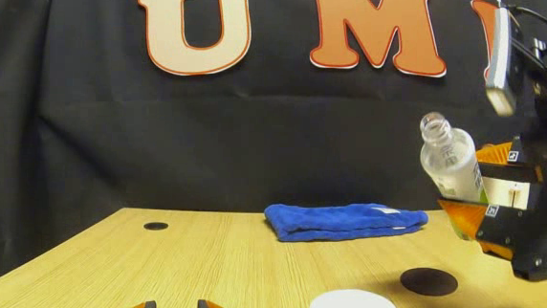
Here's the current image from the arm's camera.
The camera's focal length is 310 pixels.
The blue cloth @ [344, 219] sits deeper in the scene than the table @ [230, 276], by 223 mm.
As for the surface at [74, 84] and the surface at [54, 262], the farther away is the surface at [74, 84].
The surface at [351, 20] lies at roughly 702 mm from the camera.
